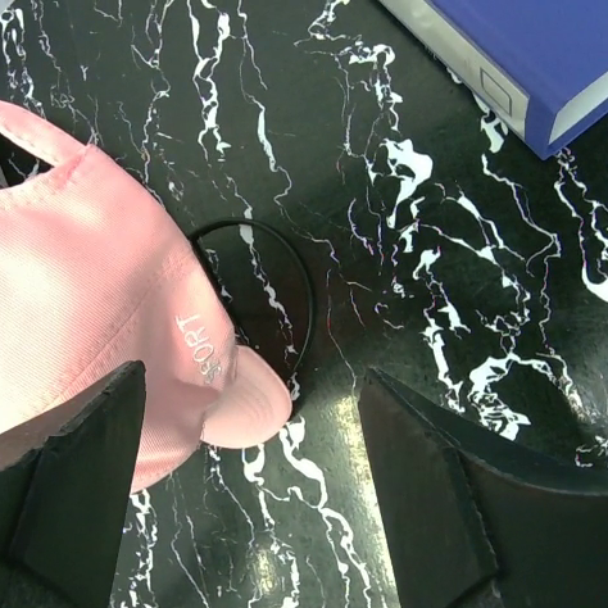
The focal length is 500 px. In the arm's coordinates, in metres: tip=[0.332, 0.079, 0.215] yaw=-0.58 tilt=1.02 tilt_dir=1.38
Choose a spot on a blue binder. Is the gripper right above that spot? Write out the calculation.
Blue binder: at (552, 64)
Going straight down, the gripper lands at: (417, 354)
Offset right in the image: about 0.080 m
Offset up in the image: about 0.130 m
Image right, in the arm's axes = (cos(yaw), sin(yaw)) = (cos(-0.58), sin(-0.58)) = (0.836, -0.548)
Image up, in the arm's axes = (-sin(yaw), cos(yaw)) = (0.548, 0.836)
Move = offset right * image right + offset up * image up = 0.080 * (0.836, -0.548) + 0.130 * (0.548, 0.836) = (0.138, 0.065) m
Target = tip + move = (0.332, 0.079) + (0.138, 0.065) = (0.470, 0.144) m
Distance to move = sqrt(0.138^2 + 0.065^2) = 0.153 m
Lined up (within 0.02 m)? 0.153 >= 0.02, so no
